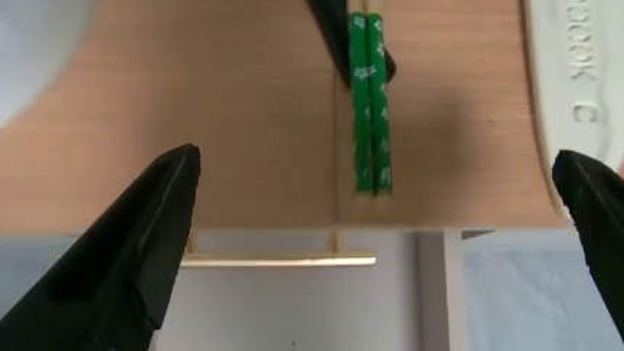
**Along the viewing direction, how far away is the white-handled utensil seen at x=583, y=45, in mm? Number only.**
206

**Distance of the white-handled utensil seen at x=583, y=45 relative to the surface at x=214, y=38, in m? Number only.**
0.169

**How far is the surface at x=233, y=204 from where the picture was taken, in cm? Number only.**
20.5

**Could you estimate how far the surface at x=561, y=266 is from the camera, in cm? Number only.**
93.6

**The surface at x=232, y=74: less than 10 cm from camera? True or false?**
false

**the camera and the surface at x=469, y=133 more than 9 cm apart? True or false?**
true

